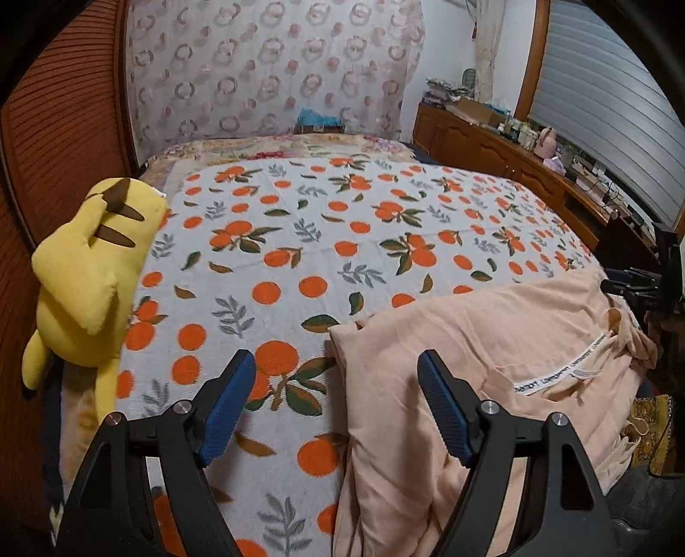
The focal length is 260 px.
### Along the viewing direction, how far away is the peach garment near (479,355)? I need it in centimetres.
That's 14.7 centimeters.

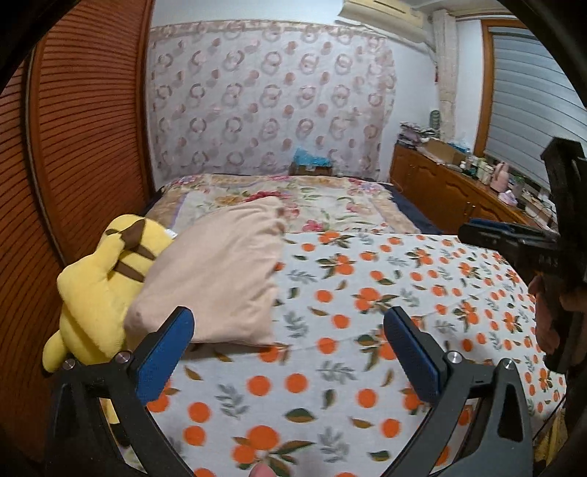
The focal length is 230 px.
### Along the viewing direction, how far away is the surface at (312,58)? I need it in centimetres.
That's 145.7 centimeters.

